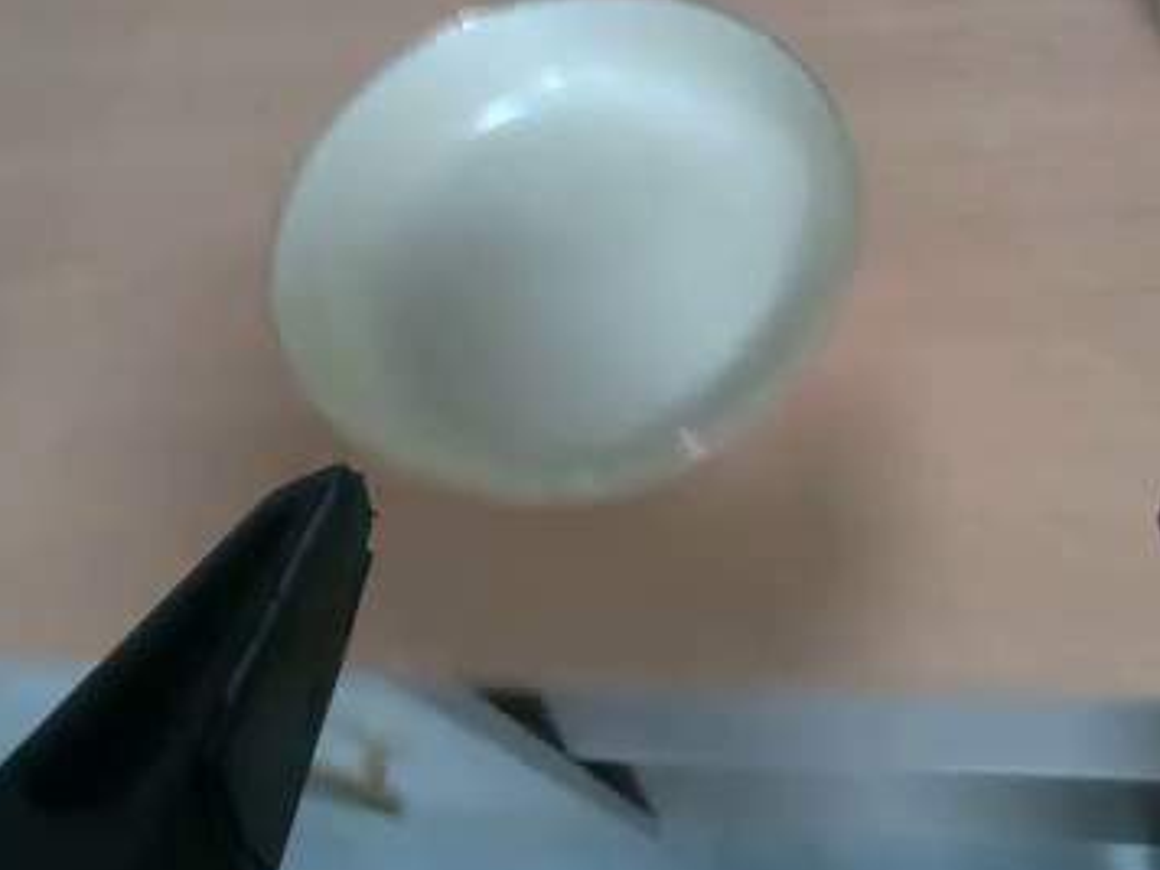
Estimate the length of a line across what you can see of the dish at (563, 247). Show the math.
True span ~ 14.3 cm
Opposite edges: (275, 247), (855, 247)
Apparent span = 855 - 275 = 580 px
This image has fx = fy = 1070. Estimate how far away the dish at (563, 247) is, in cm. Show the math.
Depth = focal length * true span / apparent span = 1070 * 14.3 / 580 = 26.4 cm
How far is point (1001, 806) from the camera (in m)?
0.780
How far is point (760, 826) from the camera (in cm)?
87.8
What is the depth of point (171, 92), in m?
0.329
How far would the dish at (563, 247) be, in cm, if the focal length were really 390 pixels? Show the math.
Depth = focal length * true span / apparent span = 390 * 14.3 / 580 = 9.6 cm
